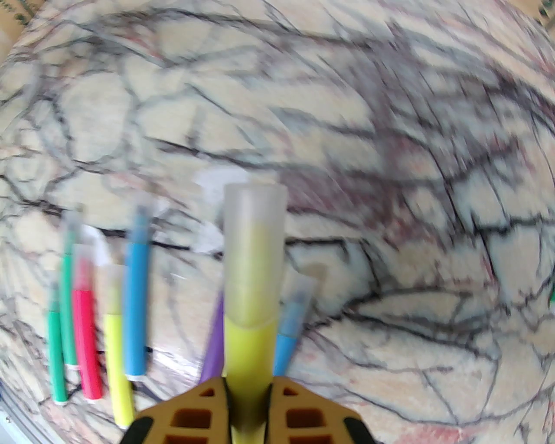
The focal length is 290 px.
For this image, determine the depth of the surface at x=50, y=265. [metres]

Approx. 0.214 metres

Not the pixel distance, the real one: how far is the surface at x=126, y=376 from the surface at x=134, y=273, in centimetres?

Approx. 7.9 centimetres

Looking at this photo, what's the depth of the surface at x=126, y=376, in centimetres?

Approx. 17.4 centimetres

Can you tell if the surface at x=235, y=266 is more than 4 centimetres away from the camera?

Yes

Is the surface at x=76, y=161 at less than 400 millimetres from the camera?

Yes

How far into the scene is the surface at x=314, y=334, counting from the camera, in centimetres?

Approx. 15.9 centimetres

